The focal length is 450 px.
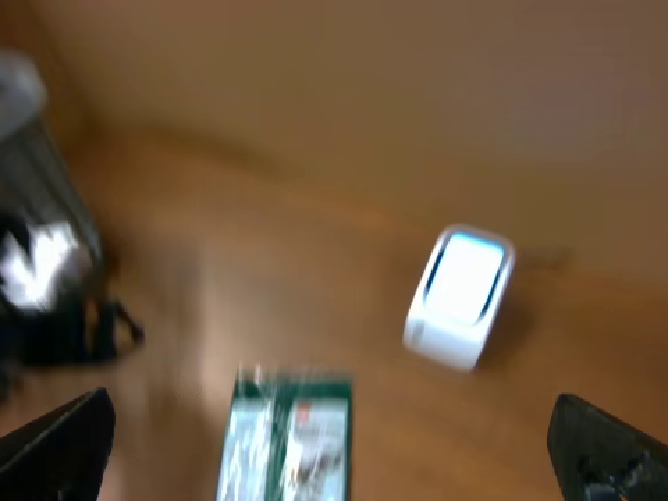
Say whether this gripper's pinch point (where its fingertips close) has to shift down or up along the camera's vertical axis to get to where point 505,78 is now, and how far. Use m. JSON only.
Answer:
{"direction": "up", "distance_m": 0.212}

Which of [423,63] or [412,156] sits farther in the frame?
[412,156]

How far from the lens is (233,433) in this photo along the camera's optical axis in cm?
51.0

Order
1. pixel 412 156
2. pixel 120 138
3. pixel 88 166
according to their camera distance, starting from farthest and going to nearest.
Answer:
pixel 120 138 > pixel 88 166 > pixel 412 156

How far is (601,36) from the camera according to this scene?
39.7 cm

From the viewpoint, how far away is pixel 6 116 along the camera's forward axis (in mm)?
450

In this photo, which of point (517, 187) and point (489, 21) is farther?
point (517, 187)

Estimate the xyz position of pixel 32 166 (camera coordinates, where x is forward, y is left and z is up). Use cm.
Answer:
(49.1, 33.2, 9.3)

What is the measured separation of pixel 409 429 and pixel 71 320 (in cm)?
36.0

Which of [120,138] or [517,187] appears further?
[120,138]

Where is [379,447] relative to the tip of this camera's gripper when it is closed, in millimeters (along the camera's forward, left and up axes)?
(394, -50, -179)

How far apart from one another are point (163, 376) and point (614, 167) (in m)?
0.57

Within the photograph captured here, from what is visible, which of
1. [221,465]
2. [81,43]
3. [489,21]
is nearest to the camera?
[489,21]

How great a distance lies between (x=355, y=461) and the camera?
48.1 centimetres

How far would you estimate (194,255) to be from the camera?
69.4 centimetres

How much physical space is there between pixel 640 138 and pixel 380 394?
15.07 inches

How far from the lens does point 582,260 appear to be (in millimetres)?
590

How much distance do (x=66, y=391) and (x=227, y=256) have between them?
0.27 meters

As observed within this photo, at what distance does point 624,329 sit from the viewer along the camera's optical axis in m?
0.56

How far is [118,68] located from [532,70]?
67.4 centimetres

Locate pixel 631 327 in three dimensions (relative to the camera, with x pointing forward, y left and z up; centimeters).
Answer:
(55.7, -36.8, -9.6)

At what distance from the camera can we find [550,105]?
462 millimetres

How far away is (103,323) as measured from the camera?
419 mm

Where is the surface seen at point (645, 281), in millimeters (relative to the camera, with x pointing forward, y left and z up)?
(564, -390, -39)

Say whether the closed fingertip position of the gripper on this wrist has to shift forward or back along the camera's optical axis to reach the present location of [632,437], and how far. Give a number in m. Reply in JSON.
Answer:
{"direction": "back", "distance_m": 0.023}

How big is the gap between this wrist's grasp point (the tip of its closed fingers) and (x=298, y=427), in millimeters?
448

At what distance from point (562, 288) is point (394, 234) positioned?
24.3cm
